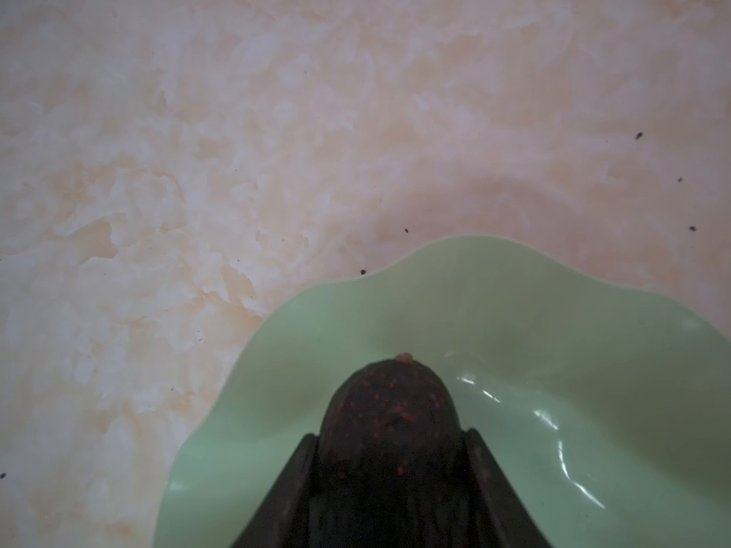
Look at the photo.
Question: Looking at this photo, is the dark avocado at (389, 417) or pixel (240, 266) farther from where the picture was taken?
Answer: Pixel (240, 266).

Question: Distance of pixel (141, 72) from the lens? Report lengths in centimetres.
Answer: 24.3 centimetres.

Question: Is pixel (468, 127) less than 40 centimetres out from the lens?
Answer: Yes.

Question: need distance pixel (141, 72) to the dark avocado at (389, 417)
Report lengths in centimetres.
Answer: 29.7 centimetres.

